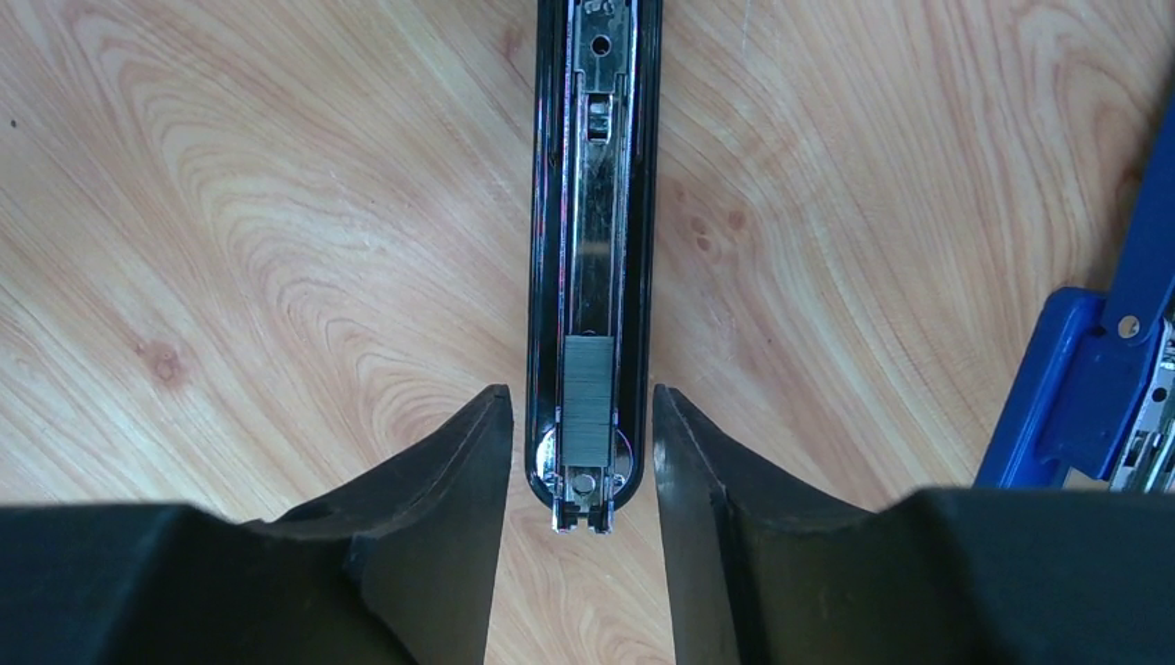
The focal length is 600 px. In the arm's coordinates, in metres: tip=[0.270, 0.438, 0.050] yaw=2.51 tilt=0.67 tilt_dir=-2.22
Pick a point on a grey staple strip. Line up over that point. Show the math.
Grey staple strip: pixel (585, 446)
Going straight down, the gripper lands at: (557, 400)
Offset right in the picture ≈ 0.007 m
Offset up in the picture ≈ -0.012 m
Picture right, in the arm's axes = (cos(yaw), sin(yaw)) = (cos(2.51), sin(2.51)) = (-0.807, 0.590)
Picture up, in the arm's axes = (-sin(yaw), cos(yaw)) = (-0.590, -0.807)
Move = offset right * picture right + offset up * picture up = 0.007 * (-0.807, 0.590) + (-0.012) * (-0.590, -0.807) = (0.001, 0.014) m
New position = tip + move = (0.270, 0.438) + (0.001, 0.014) = (0.271, 0.452) m
Distance to move = sqrt(0.001^2 + 0.014^2) = 0.014 m
Lined up to begin with (within 0.02 m)? 0.014 < 0.02, so yes
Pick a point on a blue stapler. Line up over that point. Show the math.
Blue stapler: pixel (1087, 421)
Going straight down, the gripper lands at: (557, 400)
Offset right in the picture ≈ 0.145 m
Offset up in the picture ≈ -0.012 m
Picture right, in the arm's axes = (cos(yaw), sin(yaw)) = (cos(2.51), sin(2.51)) = (-0.807, 0.590)
Picture up, in the arm's axes = (-sin(yaw), cos(yaw)) = (-0.590, -0.807)
Move = offset right * picture right + offset up * picture up = 0.145 * (-0.807, 0.590) + (-0.012) * (-0.590, -0.807) = (-0.110, 0.095) m
New position = tip + move = (0.270, 0.438) + (-0.110, 0.095) = (0.160, 0.533) m
Distance to move = sqrt((-0.110)^2 + 0.095^2) = 0.145 m
Lined up to begin with (within 0.02 m)? 0.145 >= 0.02, so no
